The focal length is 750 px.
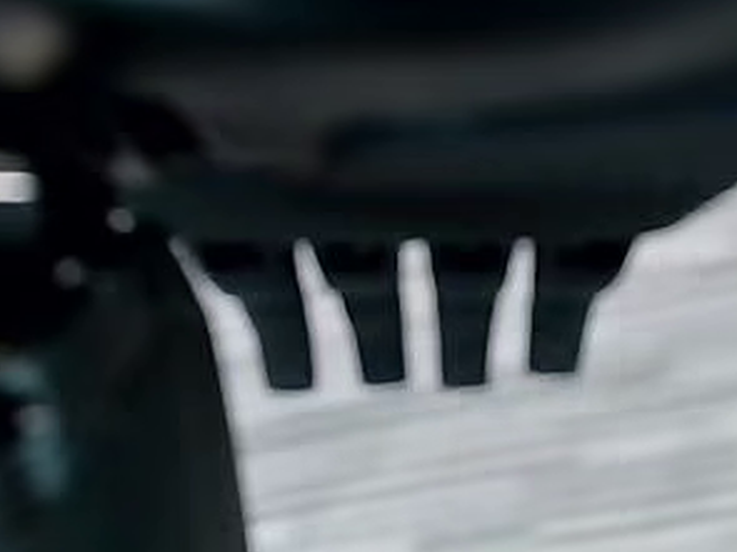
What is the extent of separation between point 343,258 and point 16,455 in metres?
0.049

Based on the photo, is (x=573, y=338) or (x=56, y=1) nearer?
(x=56, y=1)

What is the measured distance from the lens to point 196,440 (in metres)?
0.085

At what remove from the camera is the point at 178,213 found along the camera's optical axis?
0.260ft

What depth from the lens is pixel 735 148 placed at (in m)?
0.061

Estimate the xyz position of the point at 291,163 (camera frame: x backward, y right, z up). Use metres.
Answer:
(-0.068, -0.006, 0.009)

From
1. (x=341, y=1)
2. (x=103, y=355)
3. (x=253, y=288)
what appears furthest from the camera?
(x=253, y=288)

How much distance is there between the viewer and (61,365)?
68mm

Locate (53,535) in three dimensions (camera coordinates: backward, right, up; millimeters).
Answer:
(-69, -28, -24)

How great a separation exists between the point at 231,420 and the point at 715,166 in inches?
2.61

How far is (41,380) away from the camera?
6.7 centimetres

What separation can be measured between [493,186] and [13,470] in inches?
1.91

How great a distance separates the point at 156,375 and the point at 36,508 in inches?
0.67

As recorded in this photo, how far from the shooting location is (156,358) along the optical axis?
3.11 inches

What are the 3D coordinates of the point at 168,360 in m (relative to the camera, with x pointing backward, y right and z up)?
(-0.081, -0.021, -0.009)

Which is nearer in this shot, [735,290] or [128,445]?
[128,445]

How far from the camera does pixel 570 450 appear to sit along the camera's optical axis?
0.663 m

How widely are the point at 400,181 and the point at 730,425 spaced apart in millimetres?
667

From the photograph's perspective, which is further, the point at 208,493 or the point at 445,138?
the point at 208,493

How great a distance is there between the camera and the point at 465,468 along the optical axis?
0.681m

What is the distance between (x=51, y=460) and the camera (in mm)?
68

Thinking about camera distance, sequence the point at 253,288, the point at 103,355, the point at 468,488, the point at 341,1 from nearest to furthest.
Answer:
the point at 341,1
the point at 103,355
the point at 253,288
the point at 468,488
